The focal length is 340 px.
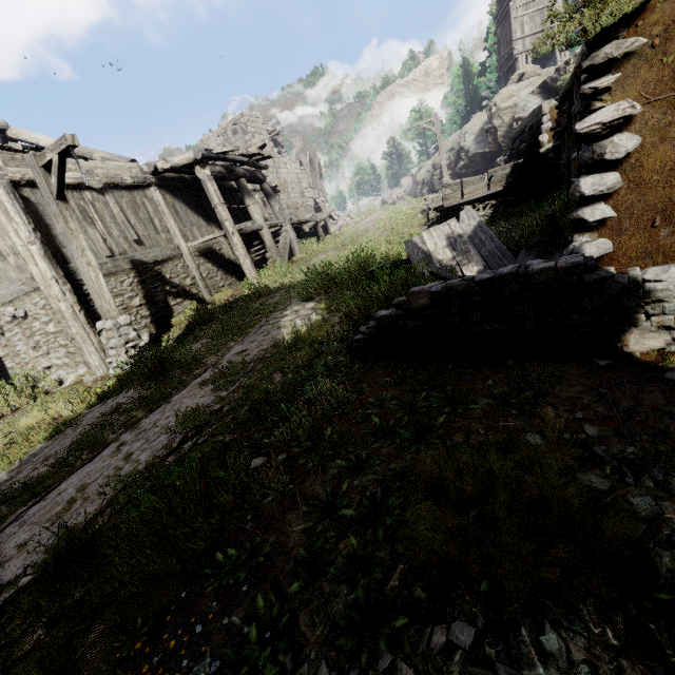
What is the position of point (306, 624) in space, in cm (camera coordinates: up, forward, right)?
(-163, 191, -18)

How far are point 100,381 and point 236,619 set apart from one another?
7.59 meters

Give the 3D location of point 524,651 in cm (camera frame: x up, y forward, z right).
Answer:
(-142, 153, 85)

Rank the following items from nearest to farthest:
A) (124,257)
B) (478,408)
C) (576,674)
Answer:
(576,674) → (478,408) → (124,257)

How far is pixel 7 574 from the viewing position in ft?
9.25

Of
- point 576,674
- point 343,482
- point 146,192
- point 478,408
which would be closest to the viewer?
point 576,674

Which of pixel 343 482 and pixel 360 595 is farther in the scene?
pixel 343 482

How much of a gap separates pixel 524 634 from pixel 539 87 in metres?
25.1

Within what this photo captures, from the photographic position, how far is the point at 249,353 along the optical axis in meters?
5.98

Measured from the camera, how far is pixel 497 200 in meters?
12.8

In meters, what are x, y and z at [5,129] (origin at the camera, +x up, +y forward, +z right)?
(7.44, 12.05, -11.85)

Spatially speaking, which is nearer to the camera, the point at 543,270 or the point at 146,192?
the point at 543,270

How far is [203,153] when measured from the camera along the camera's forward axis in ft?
36.6

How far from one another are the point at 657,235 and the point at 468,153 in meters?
24.8

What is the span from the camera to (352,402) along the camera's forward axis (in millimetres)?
3744

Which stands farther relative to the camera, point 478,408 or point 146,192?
point 146,192

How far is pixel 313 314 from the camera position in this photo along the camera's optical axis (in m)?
6.81

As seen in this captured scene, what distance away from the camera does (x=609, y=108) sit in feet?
9.52

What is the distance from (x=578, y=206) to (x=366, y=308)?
324 centimetres

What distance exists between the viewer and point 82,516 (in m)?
3.21

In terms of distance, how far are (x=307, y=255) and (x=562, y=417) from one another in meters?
13.8

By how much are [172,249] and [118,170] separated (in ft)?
9.17

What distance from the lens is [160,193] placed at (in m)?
12.2
